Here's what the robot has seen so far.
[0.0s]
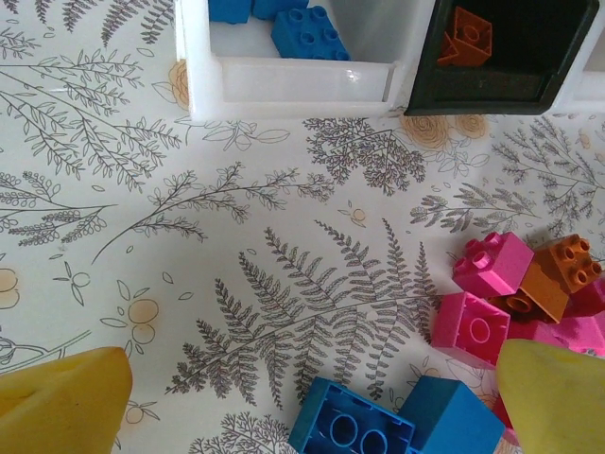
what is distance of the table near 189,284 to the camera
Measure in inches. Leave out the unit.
7.0
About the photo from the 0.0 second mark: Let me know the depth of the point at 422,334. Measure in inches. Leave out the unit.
8.2
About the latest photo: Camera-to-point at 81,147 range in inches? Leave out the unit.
7.1
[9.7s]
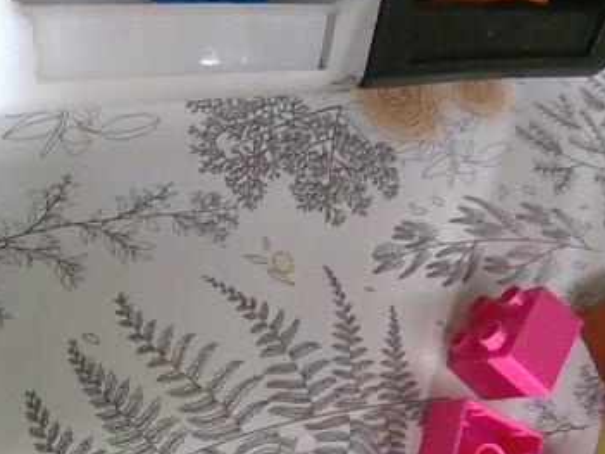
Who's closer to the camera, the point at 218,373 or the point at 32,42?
point at 32,42
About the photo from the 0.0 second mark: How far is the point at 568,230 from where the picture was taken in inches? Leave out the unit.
10.7
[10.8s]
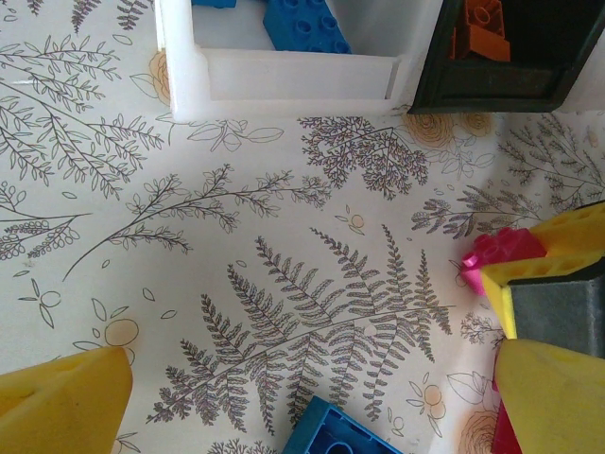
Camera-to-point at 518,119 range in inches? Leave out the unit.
10.6
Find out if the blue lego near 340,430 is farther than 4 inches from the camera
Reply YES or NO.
YES.
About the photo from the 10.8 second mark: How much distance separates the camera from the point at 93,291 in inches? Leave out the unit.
6.0
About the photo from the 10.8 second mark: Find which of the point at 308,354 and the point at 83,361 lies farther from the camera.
point at 308,354
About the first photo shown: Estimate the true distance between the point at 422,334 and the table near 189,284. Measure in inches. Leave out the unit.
5.2
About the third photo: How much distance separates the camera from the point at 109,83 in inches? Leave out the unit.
6.9
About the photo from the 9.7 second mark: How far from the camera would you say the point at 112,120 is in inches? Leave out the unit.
8.5
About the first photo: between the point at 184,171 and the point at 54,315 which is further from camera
point at 184,171
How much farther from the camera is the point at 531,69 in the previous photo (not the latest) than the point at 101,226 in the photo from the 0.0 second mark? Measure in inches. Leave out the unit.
3.6
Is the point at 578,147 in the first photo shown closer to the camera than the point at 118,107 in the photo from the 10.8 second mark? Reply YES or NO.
NO.
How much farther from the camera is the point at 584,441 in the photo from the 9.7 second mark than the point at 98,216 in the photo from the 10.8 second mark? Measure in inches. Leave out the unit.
4.0
